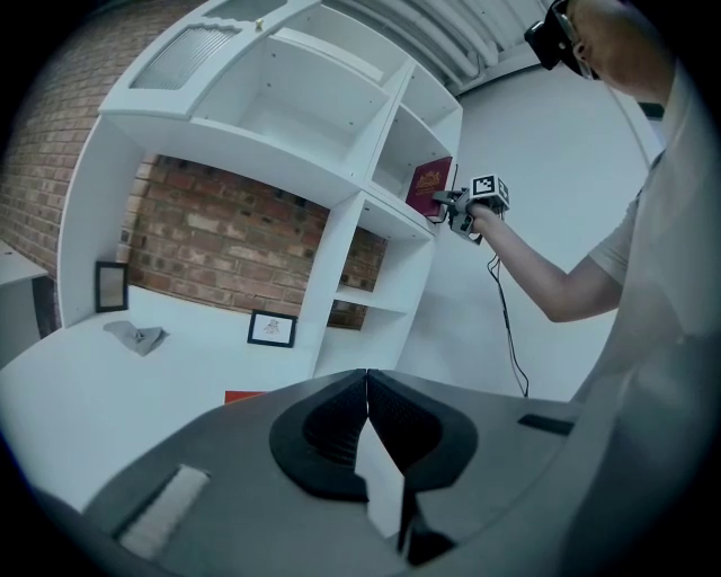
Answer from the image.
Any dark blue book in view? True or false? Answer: False.
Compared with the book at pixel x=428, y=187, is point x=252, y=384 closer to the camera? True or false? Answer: True.
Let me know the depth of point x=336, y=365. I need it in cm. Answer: ~52.8 centimeters.
